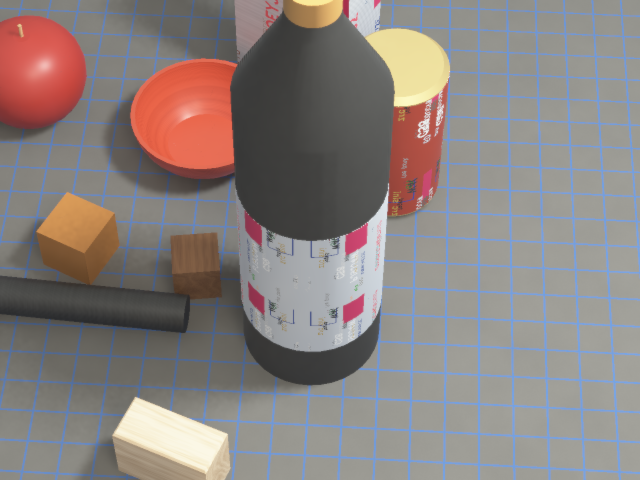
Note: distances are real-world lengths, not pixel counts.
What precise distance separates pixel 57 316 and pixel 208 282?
0.324 ft

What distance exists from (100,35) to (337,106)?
1.372ft

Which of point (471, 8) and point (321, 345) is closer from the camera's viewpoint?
point (321, 345)

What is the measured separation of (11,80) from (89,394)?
22.6cm

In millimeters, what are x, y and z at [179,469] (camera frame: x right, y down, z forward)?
(-82, 134, 965)

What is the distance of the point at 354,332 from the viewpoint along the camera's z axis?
3.306 feet

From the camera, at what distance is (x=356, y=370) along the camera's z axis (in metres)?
1.048

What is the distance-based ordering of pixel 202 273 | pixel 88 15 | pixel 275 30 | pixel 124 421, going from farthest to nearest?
pixel 88 15
pixel 202 273
pixel 124 421
pixel 275 30

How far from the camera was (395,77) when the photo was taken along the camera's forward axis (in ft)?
3.386

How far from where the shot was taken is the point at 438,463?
1.009 meters

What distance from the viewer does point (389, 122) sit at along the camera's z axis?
878 millimetres

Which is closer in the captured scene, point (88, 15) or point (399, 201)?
point (399, 201)

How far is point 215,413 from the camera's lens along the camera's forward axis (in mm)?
1029

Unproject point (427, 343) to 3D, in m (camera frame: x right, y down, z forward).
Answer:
(0.069, 0.067, 1.061)

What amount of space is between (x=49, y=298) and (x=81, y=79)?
6.75 inches

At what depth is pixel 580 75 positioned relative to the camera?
1.197m

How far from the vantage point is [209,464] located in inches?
37.70
